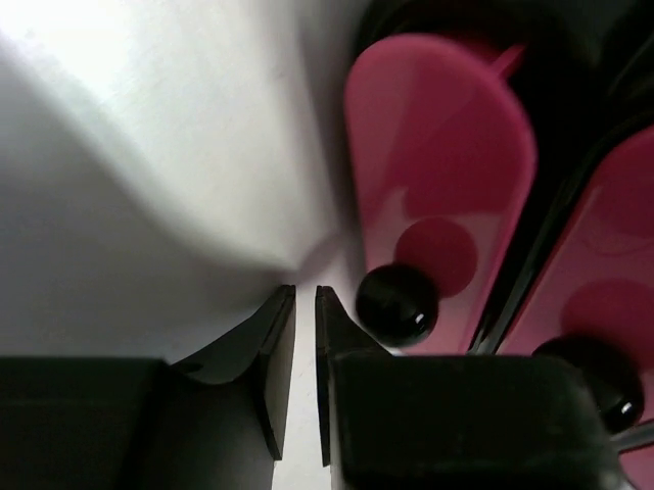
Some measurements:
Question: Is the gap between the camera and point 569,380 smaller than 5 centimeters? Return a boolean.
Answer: True

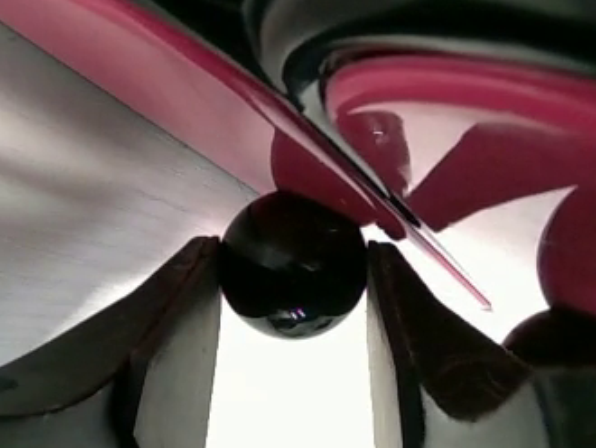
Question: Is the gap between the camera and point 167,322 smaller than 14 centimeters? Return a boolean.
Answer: True

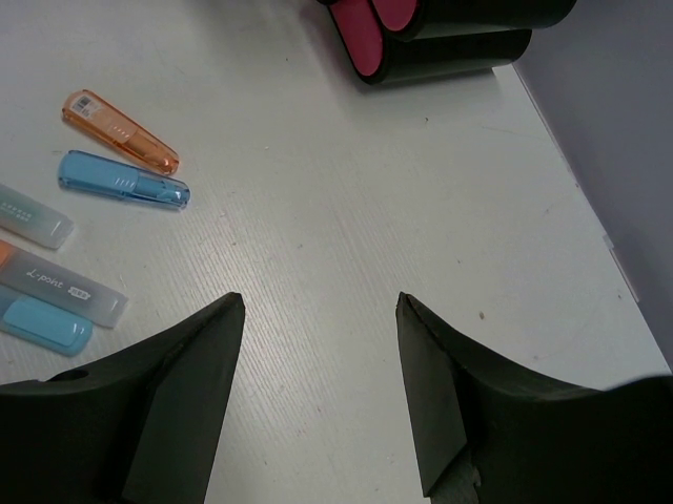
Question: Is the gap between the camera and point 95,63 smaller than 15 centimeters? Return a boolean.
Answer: False

